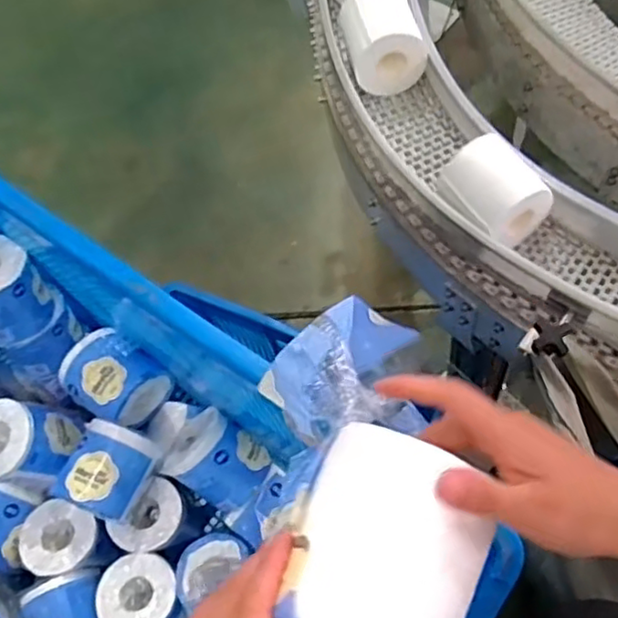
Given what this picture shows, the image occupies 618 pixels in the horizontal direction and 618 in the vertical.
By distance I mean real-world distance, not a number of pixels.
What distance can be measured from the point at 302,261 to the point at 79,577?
3.812 ft

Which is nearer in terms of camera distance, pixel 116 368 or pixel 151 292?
pixel 151 292

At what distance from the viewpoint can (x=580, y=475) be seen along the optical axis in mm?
304

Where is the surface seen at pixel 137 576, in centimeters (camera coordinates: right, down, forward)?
(-22.7, 36.2, 88.5)

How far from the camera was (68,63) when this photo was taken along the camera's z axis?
7.778ft

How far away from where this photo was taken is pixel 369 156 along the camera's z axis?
3.009 ft

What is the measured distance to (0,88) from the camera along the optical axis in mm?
2364

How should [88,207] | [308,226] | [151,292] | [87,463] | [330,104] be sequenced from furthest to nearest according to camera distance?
[88,207], [308,226], [330,104], [87,463], [151,292]

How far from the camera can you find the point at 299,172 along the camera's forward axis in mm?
1840

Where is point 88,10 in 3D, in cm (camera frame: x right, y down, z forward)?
(-74.9, -103.1, 242.8)

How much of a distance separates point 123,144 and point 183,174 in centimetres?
18.9

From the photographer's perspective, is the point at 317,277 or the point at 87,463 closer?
the point at 87,463

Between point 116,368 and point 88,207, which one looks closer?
point 116,368

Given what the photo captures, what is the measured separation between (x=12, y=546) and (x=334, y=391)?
30.30 inches

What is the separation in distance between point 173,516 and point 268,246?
3.718 ft

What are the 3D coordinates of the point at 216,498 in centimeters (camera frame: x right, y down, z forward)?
(-12.4, 26.5, 90.1)

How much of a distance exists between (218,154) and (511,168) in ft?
4.454

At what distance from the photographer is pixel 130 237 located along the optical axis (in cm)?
205.4

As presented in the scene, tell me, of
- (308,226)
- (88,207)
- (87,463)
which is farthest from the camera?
(88,207)

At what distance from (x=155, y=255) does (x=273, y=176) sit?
1.475 ft

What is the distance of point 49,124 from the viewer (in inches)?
83.16

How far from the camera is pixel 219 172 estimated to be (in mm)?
1946

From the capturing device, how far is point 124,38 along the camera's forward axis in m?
2.354
